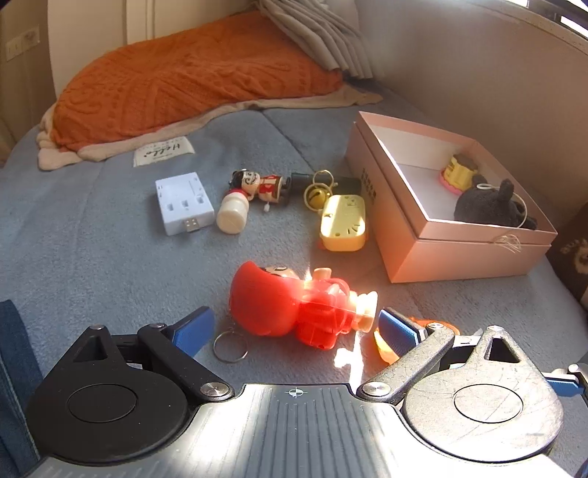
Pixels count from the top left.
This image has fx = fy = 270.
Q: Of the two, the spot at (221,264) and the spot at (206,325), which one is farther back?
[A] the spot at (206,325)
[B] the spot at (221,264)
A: [B]
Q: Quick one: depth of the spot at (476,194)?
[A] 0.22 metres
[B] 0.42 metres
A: [A]
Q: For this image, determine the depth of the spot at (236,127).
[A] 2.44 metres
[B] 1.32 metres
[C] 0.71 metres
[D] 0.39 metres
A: [D]
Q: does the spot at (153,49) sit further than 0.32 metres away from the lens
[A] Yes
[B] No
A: [A]
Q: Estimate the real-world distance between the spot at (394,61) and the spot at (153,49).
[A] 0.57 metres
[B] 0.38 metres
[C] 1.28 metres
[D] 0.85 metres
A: [A]
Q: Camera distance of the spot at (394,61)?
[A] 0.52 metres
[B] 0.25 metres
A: [A]
